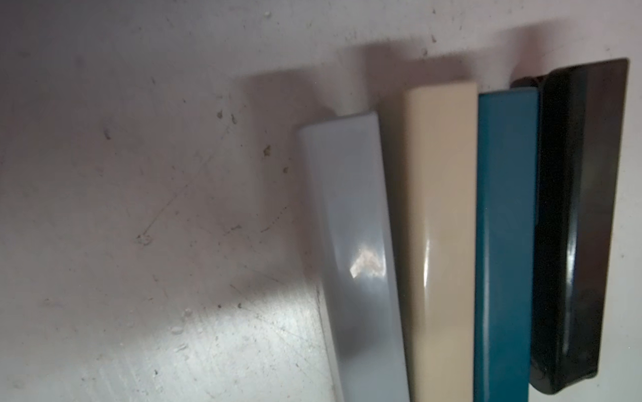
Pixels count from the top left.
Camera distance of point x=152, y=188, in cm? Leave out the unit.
12.7
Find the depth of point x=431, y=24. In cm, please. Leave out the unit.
13.8
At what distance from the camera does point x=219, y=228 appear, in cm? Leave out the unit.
13.3
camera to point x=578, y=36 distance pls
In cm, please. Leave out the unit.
15.1
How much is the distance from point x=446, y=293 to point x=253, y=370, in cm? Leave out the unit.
8.7
